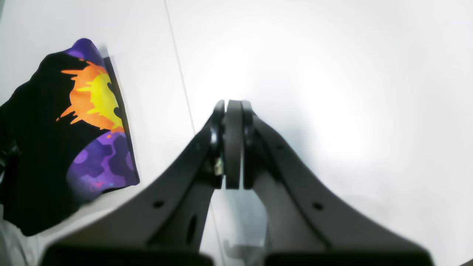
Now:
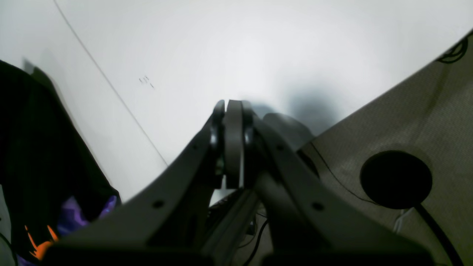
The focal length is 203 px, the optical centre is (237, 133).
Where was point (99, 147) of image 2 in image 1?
hidden
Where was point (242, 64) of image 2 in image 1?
hidden
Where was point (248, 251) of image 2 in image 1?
out of view
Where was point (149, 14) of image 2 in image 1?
hidden
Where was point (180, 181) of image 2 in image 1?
on the gripper
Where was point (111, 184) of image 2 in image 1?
hidden
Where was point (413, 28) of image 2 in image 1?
[461, 255]
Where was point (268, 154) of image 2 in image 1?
on the gripper
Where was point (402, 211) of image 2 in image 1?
out of view
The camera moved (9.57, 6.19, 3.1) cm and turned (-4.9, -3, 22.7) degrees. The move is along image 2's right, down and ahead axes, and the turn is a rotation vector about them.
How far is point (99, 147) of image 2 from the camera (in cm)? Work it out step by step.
In image 1: hidden, so can't triangulate
Depth: about 20.3 cm
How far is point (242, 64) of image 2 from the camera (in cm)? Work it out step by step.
In image 1: hidden, so can't triangulate
Depth: about 13.9 cm
